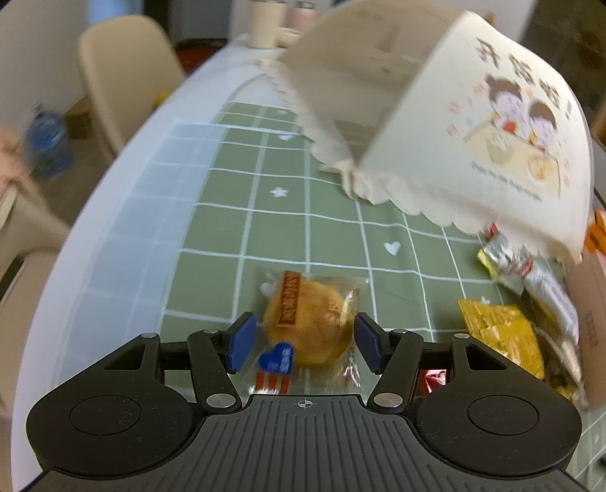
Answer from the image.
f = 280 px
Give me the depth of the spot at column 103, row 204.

20.2 centimeters

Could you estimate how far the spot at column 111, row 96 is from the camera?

50.9 centimeters

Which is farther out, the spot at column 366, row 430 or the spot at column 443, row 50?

the spot at column 443, row 50

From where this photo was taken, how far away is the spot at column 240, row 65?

45.9 centimeters

